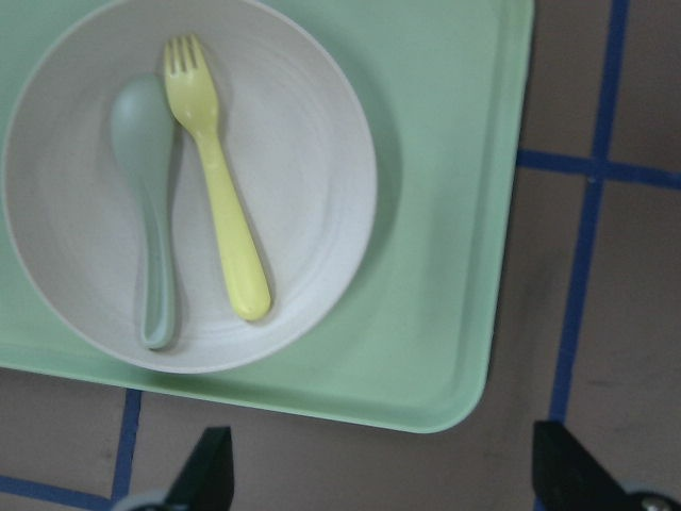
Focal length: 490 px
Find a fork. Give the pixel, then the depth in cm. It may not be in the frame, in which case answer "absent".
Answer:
(223, 213), 26.9 centimeters
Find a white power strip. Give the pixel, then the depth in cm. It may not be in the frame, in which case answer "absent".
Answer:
absent
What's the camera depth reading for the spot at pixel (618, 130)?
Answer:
27.4 centimeters.
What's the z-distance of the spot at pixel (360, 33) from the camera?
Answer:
27.6 centimeters.
